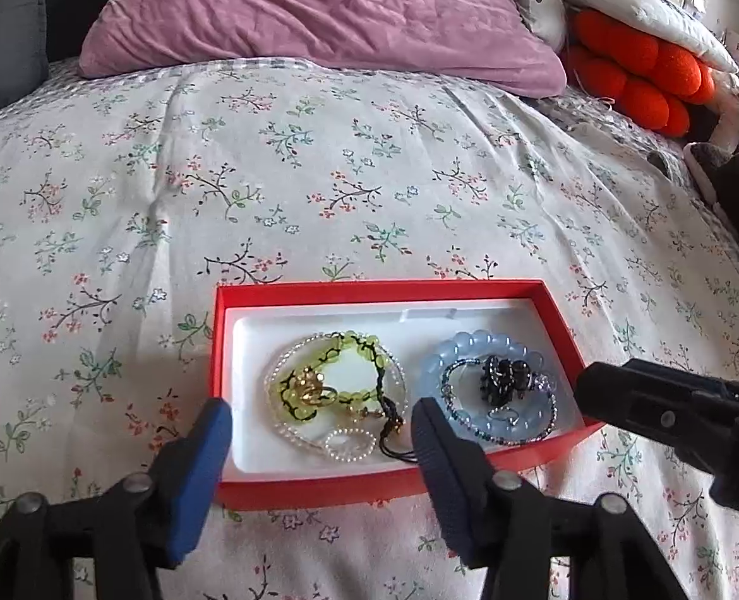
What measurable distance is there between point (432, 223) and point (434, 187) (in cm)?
4.7

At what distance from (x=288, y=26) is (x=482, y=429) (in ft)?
1.796

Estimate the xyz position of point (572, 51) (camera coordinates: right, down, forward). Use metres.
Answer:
(0.488, -0.565, 0.669)

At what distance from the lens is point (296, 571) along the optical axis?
0.140m

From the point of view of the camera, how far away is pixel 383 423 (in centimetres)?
16.0

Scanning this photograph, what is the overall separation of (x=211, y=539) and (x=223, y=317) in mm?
105

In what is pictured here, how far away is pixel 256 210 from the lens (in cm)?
27.4

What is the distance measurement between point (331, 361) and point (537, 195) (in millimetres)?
292

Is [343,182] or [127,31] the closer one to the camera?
[343,182]

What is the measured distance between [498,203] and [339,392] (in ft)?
0.834

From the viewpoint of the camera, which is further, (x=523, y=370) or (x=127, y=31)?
(x=127, y=31)

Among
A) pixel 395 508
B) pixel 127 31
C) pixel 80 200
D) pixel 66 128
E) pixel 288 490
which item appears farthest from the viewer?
pixel 127 31

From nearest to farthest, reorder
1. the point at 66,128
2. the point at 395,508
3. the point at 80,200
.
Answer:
the point at 395,508 → the point at 80,200 → the point at 66,128

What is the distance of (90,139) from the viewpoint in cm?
27.3

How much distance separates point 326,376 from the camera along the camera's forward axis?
0.172m

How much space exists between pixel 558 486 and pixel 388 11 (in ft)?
2.013

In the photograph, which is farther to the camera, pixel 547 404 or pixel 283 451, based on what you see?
pixel 547 404

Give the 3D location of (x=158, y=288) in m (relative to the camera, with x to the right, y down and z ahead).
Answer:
(-0.130, -0.008, 0.216)

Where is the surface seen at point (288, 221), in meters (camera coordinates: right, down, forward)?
(-0.058, -0.057, 0.274)

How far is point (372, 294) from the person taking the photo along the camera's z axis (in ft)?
0.627

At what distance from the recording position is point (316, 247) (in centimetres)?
26.2

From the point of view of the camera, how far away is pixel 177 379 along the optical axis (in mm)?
188

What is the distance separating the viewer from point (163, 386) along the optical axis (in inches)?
7.18
